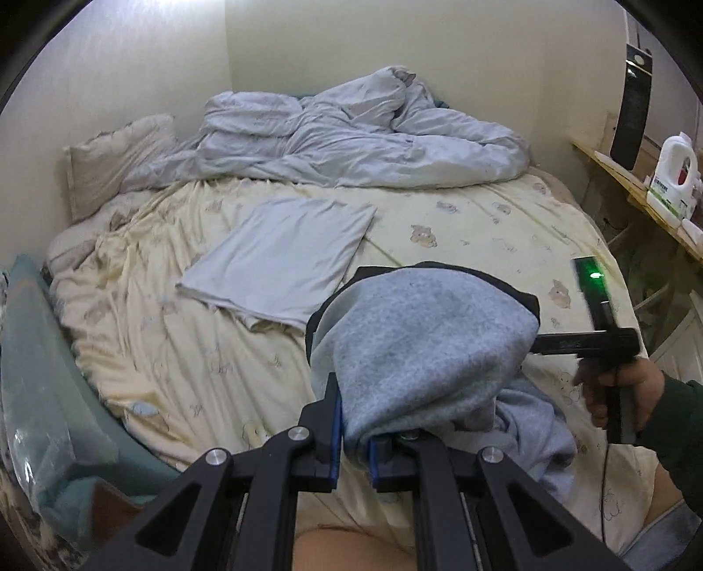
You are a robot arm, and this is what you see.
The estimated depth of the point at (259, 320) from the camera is 381 mm.
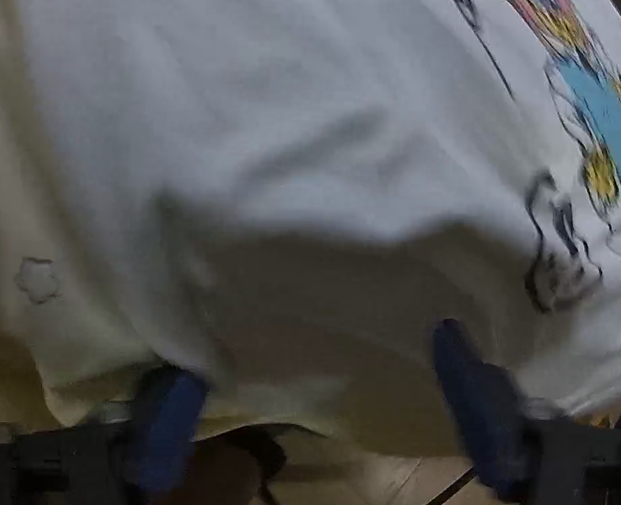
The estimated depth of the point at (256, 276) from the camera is 83 mm.
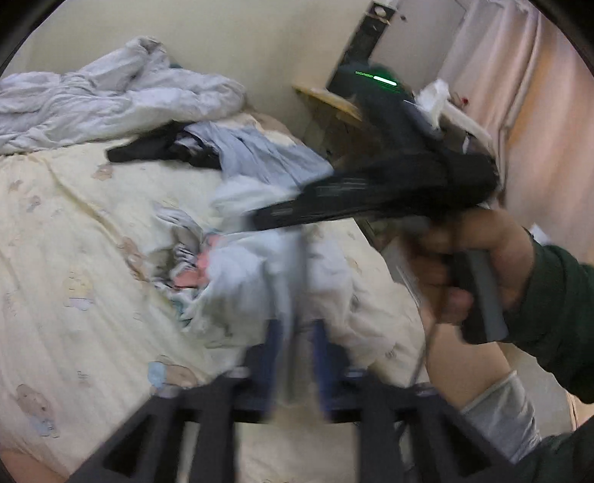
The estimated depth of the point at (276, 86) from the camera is 1058 mm.
